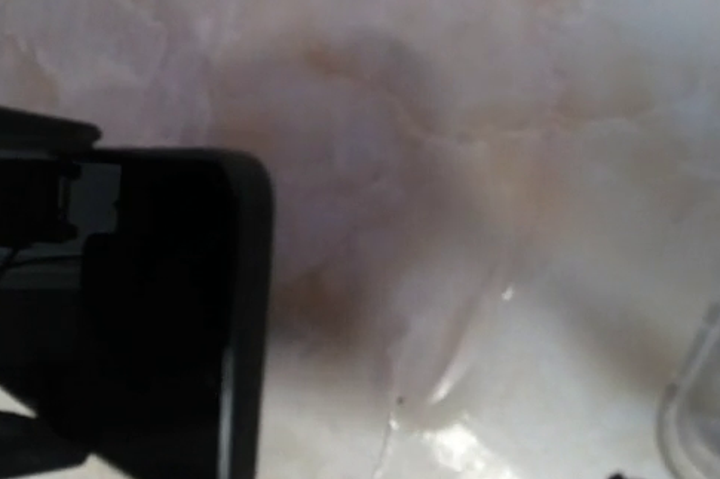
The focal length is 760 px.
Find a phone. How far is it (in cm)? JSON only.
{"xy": [120, 269], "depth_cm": 16.2}
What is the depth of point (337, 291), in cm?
17.6
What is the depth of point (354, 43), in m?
0.181
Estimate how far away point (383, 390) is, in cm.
16.5
